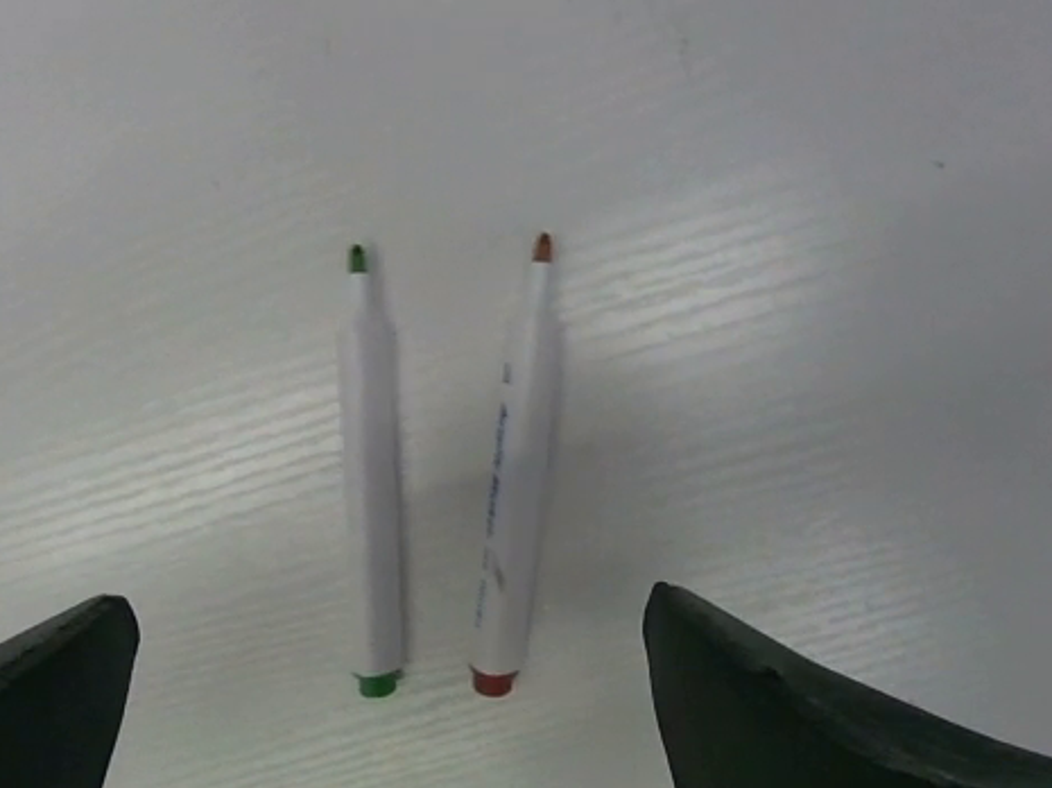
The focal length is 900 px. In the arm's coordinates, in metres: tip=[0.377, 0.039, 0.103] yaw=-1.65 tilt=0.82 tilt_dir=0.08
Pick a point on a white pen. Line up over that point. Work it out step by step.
White pen: pixel (532, 347)
Going straight down, the gripper lands at: (449, 551)
Error right in the image ~ 0.021 m
Error up in the image ~ 0.050 m
Image right, in the arm's axes = (cos(yaw), sin(yaw)) = (cos(-1.65), sin(-1.65)) = (-0.079, -0.997)
Image up, in the arm's axes = (-sin(yaw), cos(yaw)) = (0.997, -0.079)
Move = error right * image right + error up * image up = 0.021 * (-0.079, -0.997) + 0.050 * (0.997, -0.079) = (0.048, -0.025) m
Target = tip + move = (0.377, 0.039) + (0.048, -0.025) = (0.425, 0.014) m
Length of the move = sqrt(0.048**2 + (-0.025)**2) = 0.054 m
Lined up to begin with (within 0.02 m)? 0.054 >= 0.02, so no
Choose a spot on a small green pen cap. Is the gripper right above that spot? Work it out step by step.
Small green pen cap: pixel (376, 687)
Going straight down, the gripper lands at: (449, 551)
Error right in the image ~ -0.019 m
Error up in the image ~ -0.035 m
Image right, in the arm's axes = (cos(yaw), sin(yaw)) = (cos(-1.65), sin(-1.65)) = (-0.079, -0.997)
Image up, in the arm's axes = (-sin(yaw), cos(yaw)) = (0.997, -0.079)
Move = error right * image right + error up * image up = -0.019 * (-0.079, -0.997) + (-0.035) * (0.997, -0.079) = (-0.033, 0.022) m
Target = tip + move = (0.377, 0.039) + (-0.033, 0.022) = (0.344, 0.061) m
Length of the move = sqrt((-0.033)**2 + 0.022**2) = 0.040 m
Lined up (within 0.02 m)? 0.040 >= 0.02, so no
